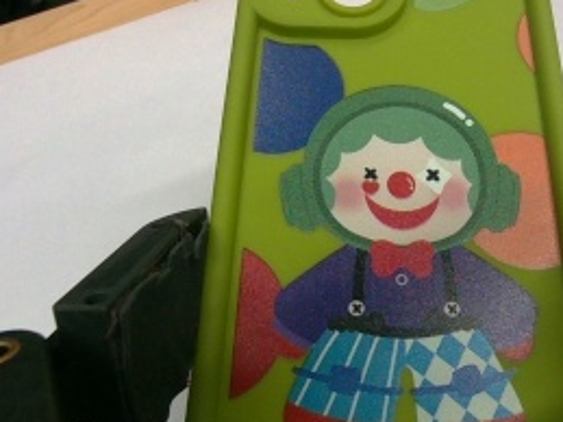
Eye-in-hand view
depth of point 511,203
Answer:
Depth: 8.3 centimetres.
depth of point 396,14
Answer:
Depth: 10.0 centimetres.
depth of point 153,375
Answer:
Depth: 7.1 centimetres.
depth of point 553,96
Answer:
Depth: 8.8 centimetres.
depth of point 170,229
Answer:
Depth: 8.5 centimetres.
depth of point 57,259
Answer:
Depth: 23.4 centimetres.
